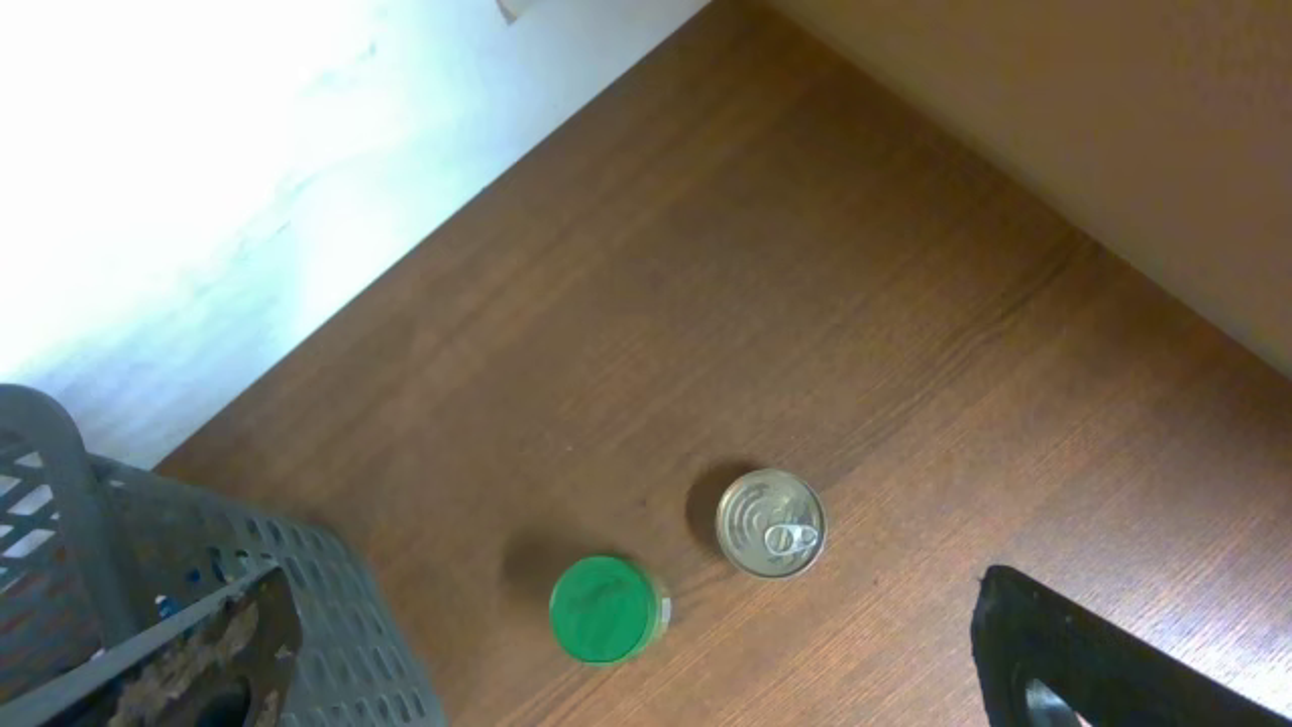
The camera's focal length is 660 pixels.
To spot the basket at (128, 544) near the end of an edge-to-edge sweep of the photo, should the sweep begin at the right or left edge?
right
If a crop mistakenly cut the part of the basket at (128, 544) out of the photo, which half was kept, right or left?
right
